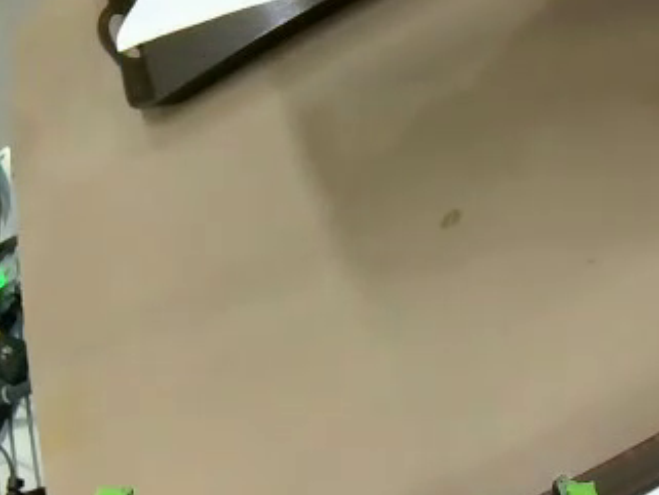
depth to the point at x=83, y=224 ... 0.640 metres
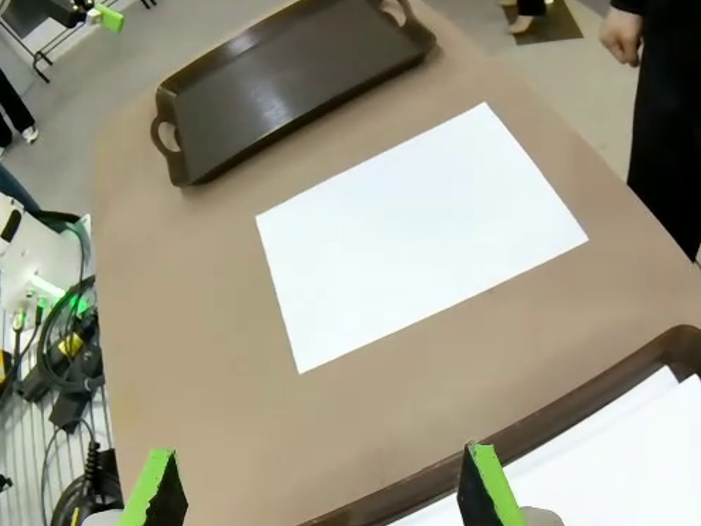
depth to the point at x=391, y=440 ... 0.408 metres
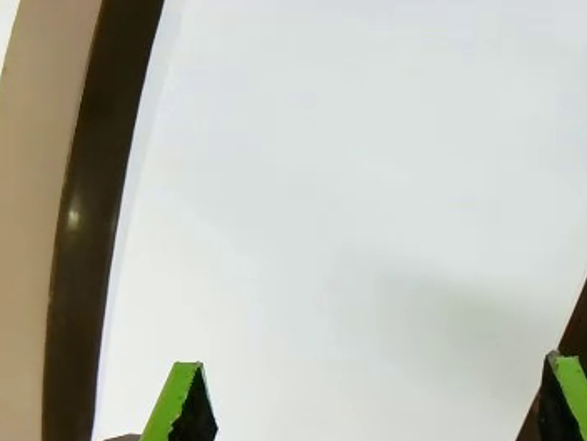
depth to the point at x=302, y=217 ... 0.267 metres
